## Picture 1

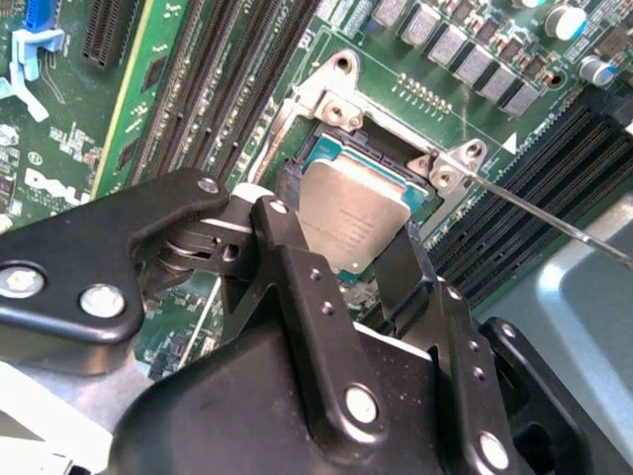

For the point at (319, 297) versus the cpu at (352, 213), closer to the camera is the point at (319, 297).
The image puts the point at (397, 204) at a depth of 14.3 cm.
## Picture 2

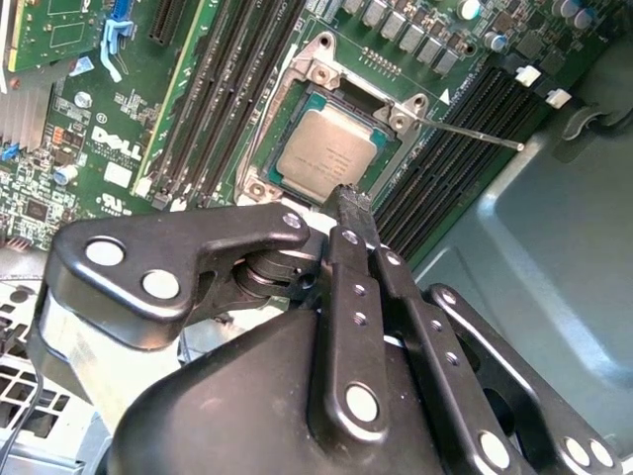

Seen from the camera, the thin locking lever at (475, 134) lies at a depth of 15.5 cm.
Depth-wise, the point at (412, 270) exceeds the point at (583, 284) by 10.1 cm.
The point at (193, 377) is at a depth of 6.1 cm.
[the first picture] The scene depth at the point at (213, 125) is 13.4 cm.
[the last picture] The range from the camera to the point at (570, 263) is 16.3 cm.
